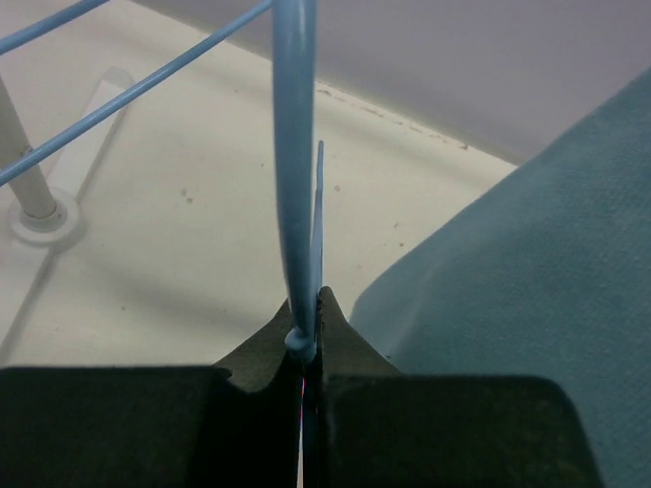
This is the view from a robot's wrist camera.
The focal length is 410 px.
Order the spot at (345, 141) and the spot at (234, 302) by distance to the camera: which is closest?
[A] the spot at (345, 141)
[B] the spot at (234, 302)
[B] the spot at (234, 302)
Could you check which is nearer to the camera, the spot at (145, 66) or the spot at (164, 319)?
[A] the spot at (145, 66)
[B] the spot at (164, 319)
[B] the spot at (164, 319)
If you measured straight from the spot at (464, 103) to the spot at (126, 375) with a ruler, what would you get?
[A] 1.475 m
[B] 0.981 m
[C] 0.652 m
[C] 0.652 m
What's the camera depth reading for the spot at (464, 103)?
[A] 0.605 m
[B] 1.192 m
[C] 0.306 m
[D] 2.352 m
[A] 0.605 m
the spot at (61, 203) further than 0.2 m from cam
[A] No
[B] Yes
[B] Yes
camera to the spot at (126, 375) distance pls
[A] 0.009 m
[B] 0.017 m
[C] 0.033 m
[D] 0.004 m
[C] 0.033 m
